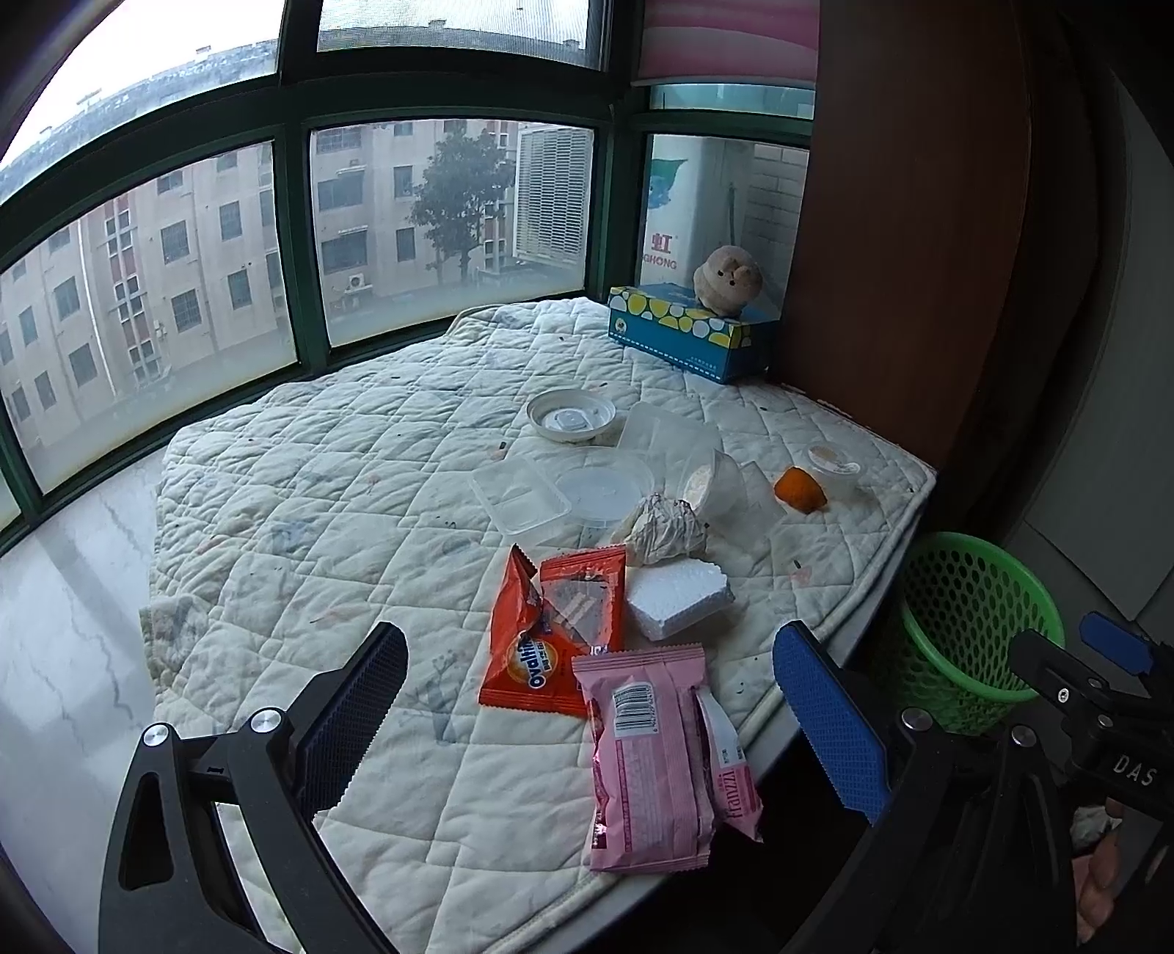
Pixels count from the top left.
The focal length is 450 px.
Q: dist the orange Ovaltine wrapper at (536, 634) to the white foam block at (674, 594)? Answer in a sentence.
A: The distance separating the orange Ovaltine wrapper at (536, 634) and the white foam block at (674, 594) is roughly 8.8 cm.
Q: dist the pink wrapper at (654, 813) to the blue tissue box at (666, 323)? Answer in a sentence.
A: The distance separating the pink wrapper at (654, 813) and the blue tissue box at (666, 323) is roughly 58.4 cm.
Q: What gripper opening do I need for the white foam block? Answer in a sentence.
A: Side to side, the width of the white foam block is about 6.5 cm.
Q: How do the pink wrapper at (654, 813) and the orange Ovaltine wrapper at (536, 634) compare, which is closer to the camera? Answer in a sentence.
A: Out of the pink wrapper at (654, 813) and the orange Ovaltine wrapper at (536, 634), closest to the camera is the pink wrapper.
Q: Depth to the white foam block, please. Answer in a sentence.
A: The distance between the lens and the white foam block is 26.9 cm.
